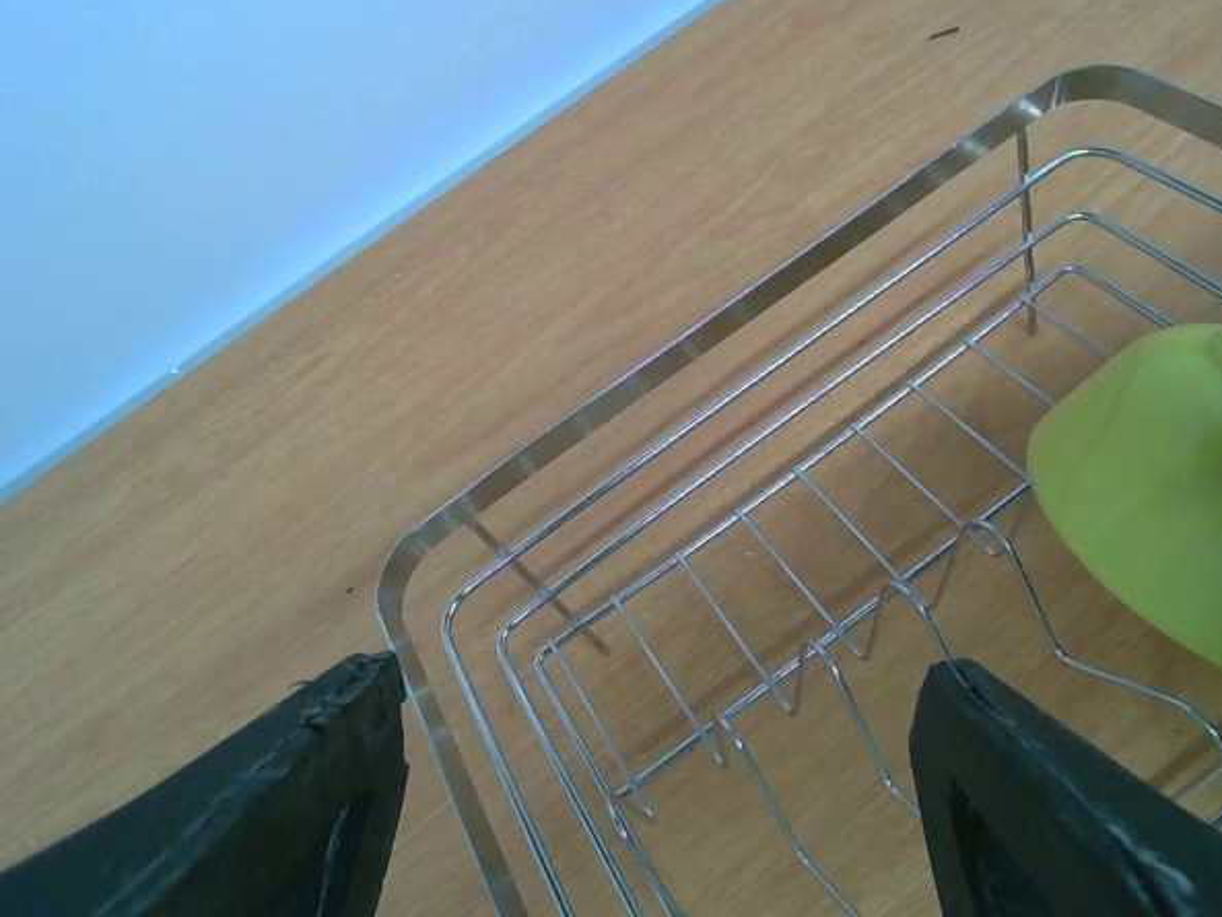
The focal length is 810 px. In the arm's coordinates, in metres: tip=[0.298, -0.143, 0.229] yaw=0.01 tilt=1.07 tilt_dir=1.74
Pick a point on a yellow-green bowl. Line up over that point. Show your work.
Yellow-green bowl: at (1175, 468)
Where the gripper would land: (841, 872)
Error right in the image ~ 0.101 m
Error up in the image ~ 0.077 m
Image right, in the arm's axes = (cos(yaw), sin(yaw)) = (cos(0.01), sin(0.01)) = (1.000, 0.010)
Image up, in the arm's axes = (-sin(yaw), cos(yaw)) = (-0.010, 1.000)
Move = error right * image right + error up * image up = 0.101 * (1.000, 0.010) + 0.077 * (-0.010, 1.000) = (0.100, 0.078) m
New position = tip + move = (0.298, -0.143) + (0.100, 0.078) = (0.398, -0.065) m
Distance to move = sqrt(0.100**2 + 0.078**2) = 0.127 m
Lined up already (within 0.02 m)? 0.127 >= 0.02, so no
